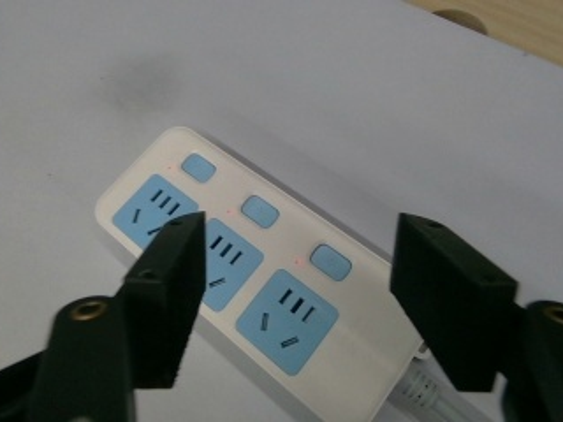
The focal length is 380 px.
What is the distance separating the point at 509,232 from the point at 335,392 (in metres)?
0.123

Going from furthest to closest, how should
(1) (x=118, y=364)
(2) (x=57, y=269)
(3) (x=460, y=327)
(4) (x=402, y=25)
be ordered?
1. (4) (x=402, y=25)
2. (2) (x=57, y=269)
3. (3) (x=460, y=327)
4. (1) (x=118, y=364)

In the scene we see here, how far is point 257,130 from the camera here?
0.236 m

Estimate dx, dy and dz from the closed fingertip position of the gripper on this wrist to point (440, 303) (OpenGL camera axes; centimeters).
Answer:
(3.1, -1.3, 3.0)

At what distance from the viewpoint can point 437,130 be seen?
0.744 feet

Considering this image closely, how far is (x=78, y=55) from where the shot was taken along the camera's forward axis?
0.274 meters

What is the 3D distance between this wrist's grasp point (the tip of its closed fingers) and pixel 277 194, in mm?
78

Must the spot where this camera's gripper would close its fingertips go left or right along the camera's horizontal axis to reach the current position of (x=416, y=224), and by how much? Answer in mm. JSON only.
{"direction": "right", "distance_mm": 30}

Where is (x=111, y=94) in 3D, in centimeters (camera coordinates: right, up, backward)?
(-11.7, 8.1, -25.7)

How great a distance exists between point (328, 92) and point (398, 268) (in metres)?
0.166

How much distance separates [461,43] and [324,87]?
9.3 cm

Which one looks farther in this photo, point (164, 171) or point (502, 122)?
point (502, 122)

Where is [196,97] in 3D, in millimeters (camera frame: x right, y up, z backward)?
(-57, 75, -250)

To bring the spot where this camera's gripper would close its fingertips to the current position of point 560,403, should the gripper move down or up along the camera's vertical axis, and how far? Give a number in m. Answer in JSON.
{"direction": "down", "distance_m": 0.019}

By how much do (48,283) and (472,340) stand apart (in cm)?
21.8

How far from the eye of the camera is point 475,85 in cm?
23.7

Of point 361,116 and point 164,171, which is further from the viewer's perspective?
point 361,116

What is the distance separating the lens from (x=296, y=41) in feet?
0.855

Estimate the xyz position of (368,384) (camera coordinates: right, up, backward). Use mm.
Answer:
(35, -69, -154)

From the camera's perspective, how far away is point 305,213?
7.24 inches

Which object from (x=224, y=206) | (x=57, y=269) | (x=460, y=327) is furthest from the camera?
(x=57, y=269)

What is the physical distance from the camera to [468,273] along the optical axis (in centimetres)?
7.4

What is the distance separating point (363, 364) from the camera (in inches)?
6.17

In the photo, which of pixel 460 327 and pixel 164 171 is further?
pixel 164 171

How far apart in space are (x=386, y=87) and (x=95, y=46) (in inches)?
8.29

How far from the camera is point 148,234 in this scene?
18.6 centimetres

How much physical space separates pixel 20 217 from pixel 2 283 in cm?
4.2
